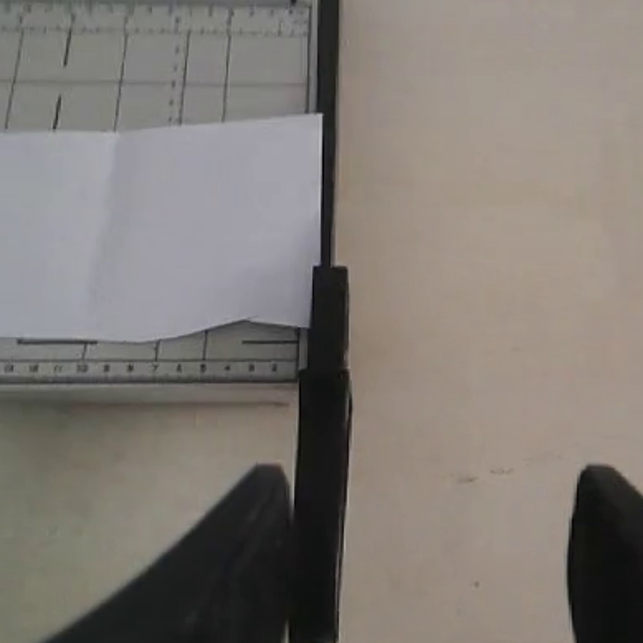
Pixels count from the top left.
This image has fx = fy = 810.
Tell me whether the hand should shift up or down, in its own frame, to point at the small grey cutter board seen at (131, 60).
up
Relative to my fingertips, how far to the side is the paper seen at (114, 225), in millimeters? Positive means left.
141
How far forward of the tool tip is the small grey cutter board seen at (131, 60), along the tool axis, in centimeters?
31.7
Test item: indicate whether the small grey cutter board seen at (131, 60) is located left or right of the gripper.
left
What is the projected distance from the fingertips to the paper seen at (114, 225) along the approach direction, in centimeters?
25.9
